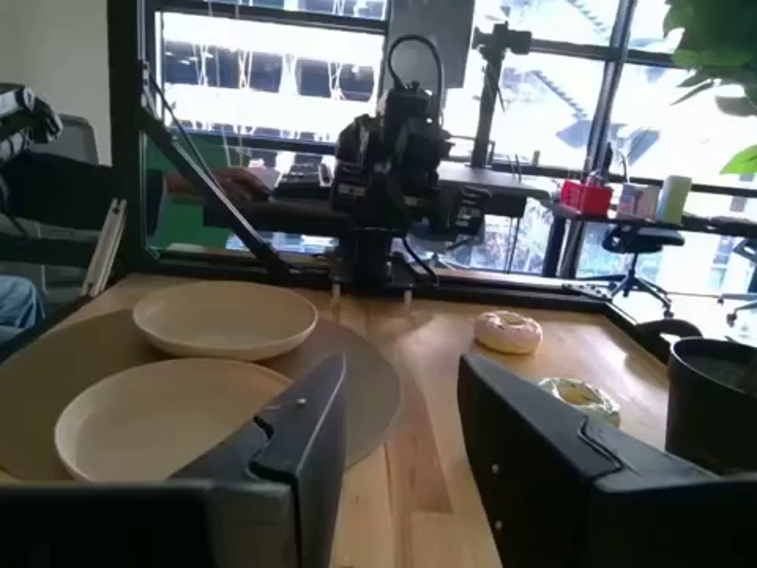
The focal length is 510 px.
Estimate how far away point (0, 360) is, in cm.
47.1
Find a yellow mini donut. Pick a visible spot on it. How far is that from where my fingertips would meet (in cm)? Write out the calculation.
Where the fingertips would meet: at (409, 375), depth ≈ 10.9 cm
Yellow mini donut: at (508, 332), depth ≈ 62.0 cm
Ahead = object depth - fingertip depth = 62.0 - 10.9 = 51.1 cm
Right of the fingertips ≈ 17.0 cm
Down from the fingertips ≈ 3.5 cm
Straight-line distance = √(ahead² + right² + down²) = √(51.1² + 17.0² + 3.5²) = 54.0 cm
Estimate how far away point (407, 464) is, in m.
0.396
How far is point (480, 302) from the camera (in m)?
0.796
